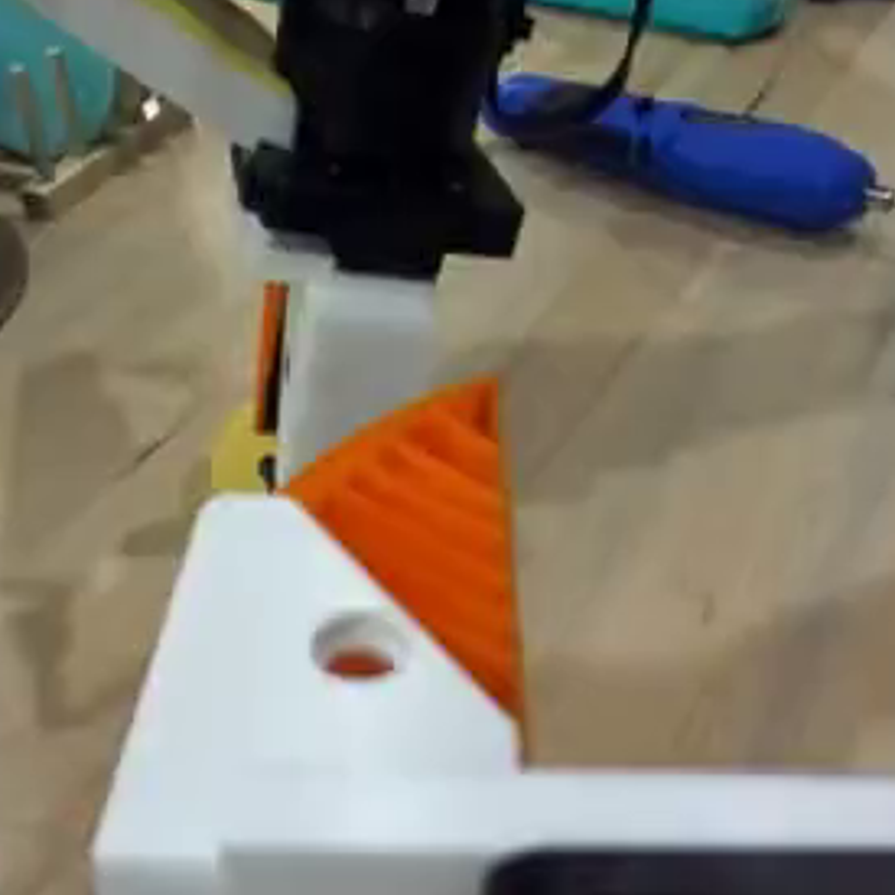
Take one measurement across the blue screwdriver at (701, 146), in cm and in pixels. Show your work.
Physical span ≈ 4.5 cm
Opposite edges: (687, 203), (711, 111)
Span in pixels = √((711 − 687)² + (203 − 111)²) = 95 px
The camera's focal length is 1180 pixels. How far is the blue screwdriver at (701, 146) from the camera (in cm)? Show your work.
Depth = focal length × physical span ÷ span in pixels = 1180 × 4.5 ÷ 95 = 55.9 cm
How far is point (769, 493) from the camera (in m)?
0.420
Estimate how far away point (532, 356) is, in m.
0.489
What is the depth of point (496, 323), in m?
0.507
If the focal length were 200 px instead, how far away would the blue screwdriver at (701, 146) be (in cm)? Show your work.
Depth = focal length × physical span ÷ span in pixels = 200 × 4.5 ÷ 95 = 9.5 cm
